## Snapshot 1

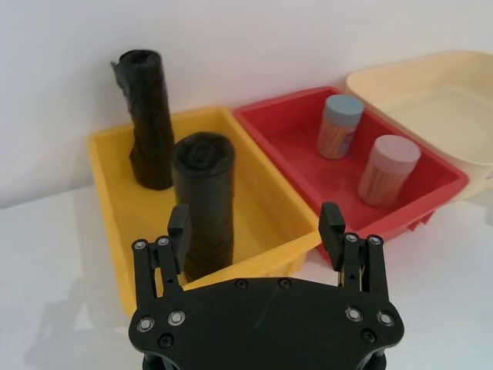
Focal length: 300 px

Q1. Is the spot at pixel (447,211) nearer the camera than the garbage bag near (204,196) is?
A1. No

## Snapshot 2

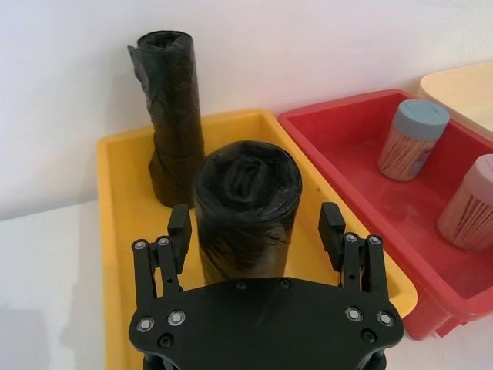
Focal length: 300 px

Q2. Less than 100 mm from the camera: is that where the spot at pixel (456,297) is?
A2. No

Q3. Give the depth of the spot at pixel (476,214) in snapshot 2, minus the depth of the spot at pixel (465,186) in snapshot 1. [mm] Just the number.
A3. -64

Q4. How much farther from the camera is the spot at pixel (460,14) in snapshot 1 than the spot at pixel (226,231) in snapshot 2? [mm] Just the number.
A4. 425

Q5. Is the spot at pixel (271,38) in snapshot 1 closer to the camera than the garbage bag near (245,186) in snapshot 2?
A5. No

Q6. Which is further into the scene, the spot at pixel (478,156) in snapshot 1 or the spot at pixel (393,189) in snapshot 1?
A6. spot at pixel (478,156) in snapshot 1

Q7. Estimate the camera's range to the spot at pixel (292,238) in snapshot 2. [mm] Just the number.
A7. 300

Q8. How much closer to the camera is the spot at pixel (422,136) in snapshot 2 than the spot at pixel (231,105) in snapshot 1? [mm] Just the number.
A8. 108

